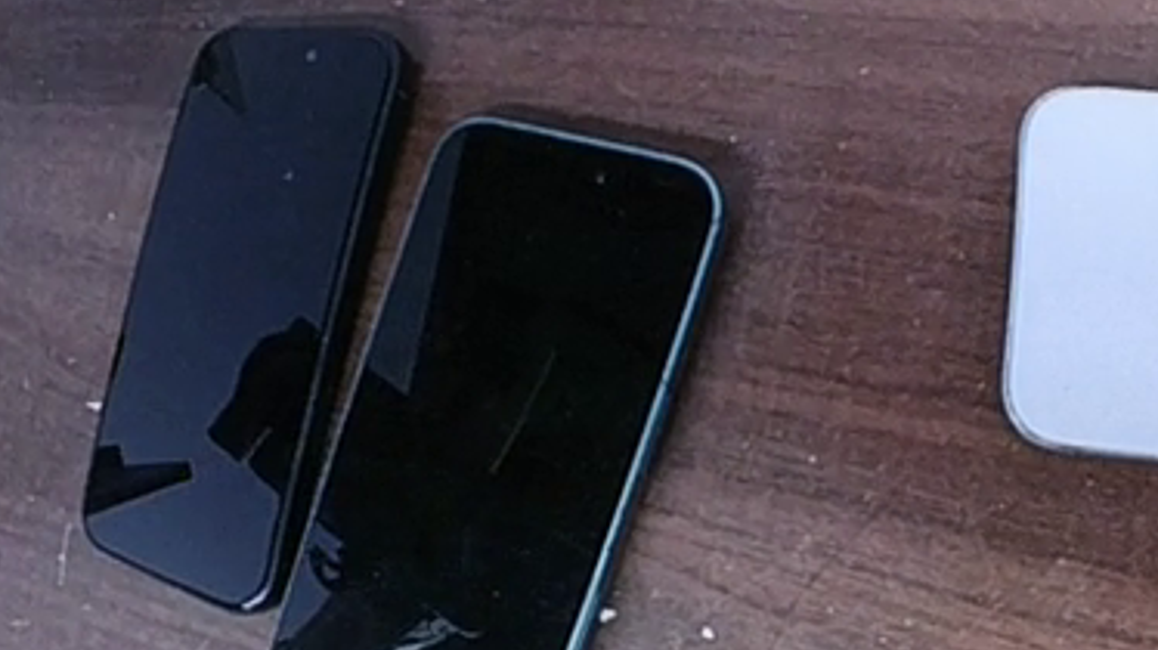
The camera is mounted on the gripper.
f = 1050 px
(1) Is pulling the black phone seen at (x=252, y=307) to the right in the photo a way to move it away from the teal-edged phone seen at (x=503, y=459)?
Solution: no
(2) Would the black phone seen at (x=252, y=307) have to move rightward in the picture to reach its centre?
Solution: yes
